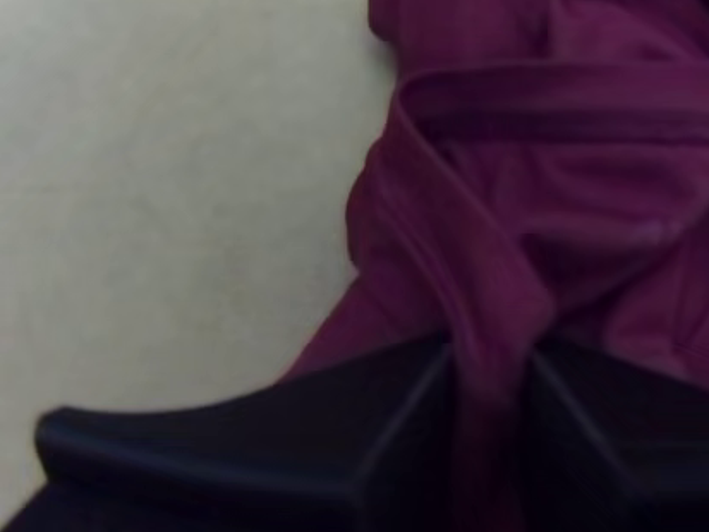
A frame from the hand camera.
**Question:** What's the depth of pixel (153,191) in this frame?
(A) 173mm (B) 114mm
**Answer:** A

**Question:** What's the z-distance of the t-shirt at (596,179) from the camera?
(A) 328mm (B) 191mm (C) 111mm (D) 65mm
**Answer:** C

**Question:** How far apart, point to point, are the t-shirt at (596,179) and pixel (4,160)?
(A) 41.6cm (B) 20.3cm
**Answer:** B

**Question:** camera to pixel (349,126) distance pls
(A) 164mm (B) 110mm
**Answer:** A

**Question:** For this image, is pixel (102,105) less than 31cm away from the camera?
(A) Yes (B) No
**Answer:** A

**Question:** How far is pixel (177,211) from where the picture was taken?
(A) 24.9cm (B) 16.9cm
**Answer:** B

